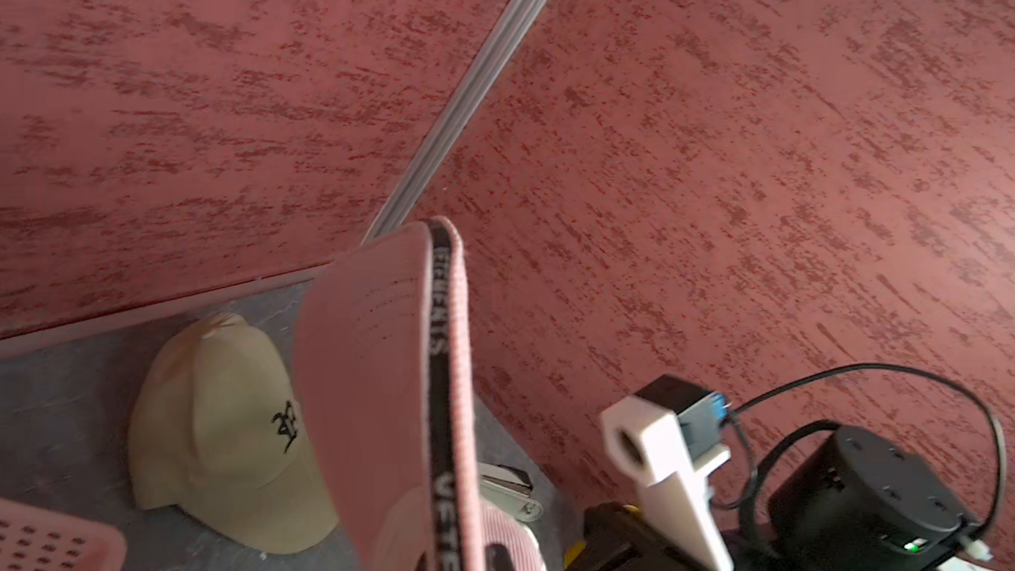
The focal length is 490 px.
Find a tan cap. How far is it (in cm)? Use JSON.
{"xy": [217, 436], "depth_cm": 44.8}
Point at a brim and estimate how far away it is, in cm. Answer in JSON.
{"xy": [275, 518], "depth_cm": 48.6}
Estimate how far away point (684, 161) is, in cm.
70.1
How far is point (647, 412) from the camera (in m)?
0.232
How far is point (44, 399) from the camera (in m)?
0.448
